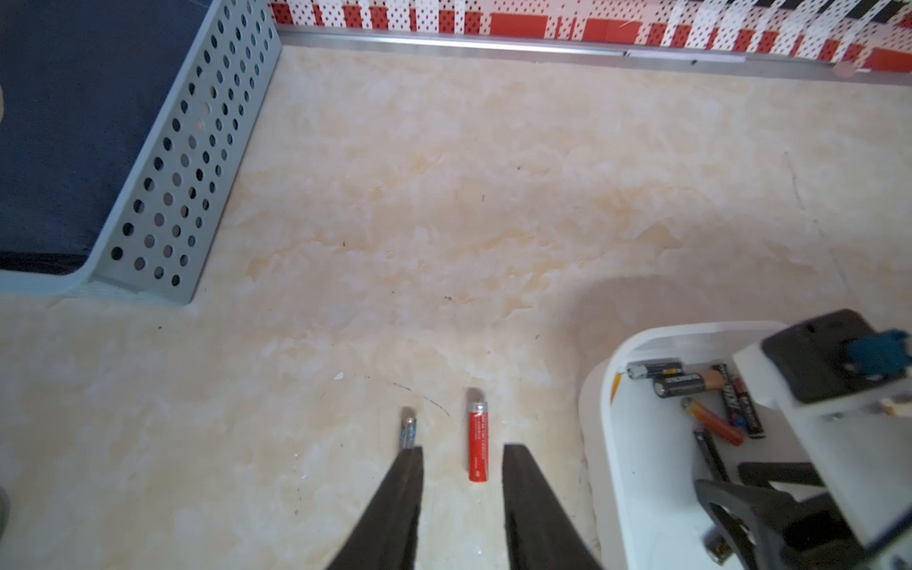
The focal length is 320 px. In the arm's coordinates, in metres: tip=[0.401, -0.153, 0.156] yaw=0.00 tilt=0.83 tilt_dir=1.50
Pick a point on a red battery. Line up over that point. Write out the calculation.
Red battery: pixel (478, 442)
Going straight down, the gripper lands at: (443, 431)
Gap right in the image ~ 0.023 m
Gap up in the image ~ -0.007 m
Image right, in the arm's axes = (cos(yaw), sin(yaw)) = (cos(0.00), sin(0.00)) = (1.000, 0.000)
Image up, in the arm's axes = (-sin(yaw), cos(yaw)) = (0.000, 1.000)
Move = gap right * image right + gap up * image up = 0.023 * (1.000, 0.000) + (-0.007) * (0.000, 1.000) = (0.023, -0.007) m
Target = tip + move = (0.401, -0.153) + (0.023, -0.007) = (0.424, -0.160) m
Length of the move = sqrt(0.023**2 + (-0.007)**2) = 0.024 m
Lined up before the move (within 0.02 m)? 0.024 >= 0.02, so no
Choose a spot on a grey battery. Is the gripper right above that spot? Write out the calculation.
Grey battery: pixel (407, 433)
Going straight down, the gripper lands at: (443, 431)
Gap right in the image ~ -0.026 m
Gap up in the image ~ -0.001 m
Image right, in the arm's axes = (cos(yaw), sin(yaw)) = (cos(0.00), sin(0.00)) = (1.000, 0.000)
Image up, in the arm's axes = (-sin(yaw), cos(yaw)) = (0.000, 1.000)
Move = gap right * image right + gap up * image up = -0.026 * (1.000, 0.000) + (-0.001) * (0.000, 1.000) = (-0.026, -0.001) m
Target = tip + move = (0.401, -0.153) + (-0.026, -0.001) = (0.375, -0.154) m
Length of the move = sqrt((-0.026)**2 + (-0.001)**2) = 0.026 m
Lined up (within 0.02 m)? 0.026 >= 0.02, so no
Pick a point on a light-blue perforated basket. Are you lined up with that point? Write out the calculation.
Light-blue perforated basket: pixel (182, 163)
Going straight down, the gripper lands at: (443, 431)
Gap right in the image ~ -0.187 m
Gap up in the image ~ 0.166 m
Image right, in the arm's axes = (cos(yaw), sin(yaw)) = (cos(0.00), sin(0.00)) = (1.000, 0.000)
Image up, in the arm's axes = (-sin(yaw), cos(yaw)) = (0.000, 1.000)
Move = gap right * image right + gap up * image up = -0.187 * (1.000, 0.000) + 0.166 * (0.000, 1.000) = (-0.187, 0.166) m
Target = tip + move = (0.401, -0.153) + (-0.187, 0.166) = (0.214, 0.013) m
Length of the move = sqrt((-0.187)**2 + 0.166**2) = 0.250 m
Lined up (within 0.02 m)? 0.250 >= 0.02, so no
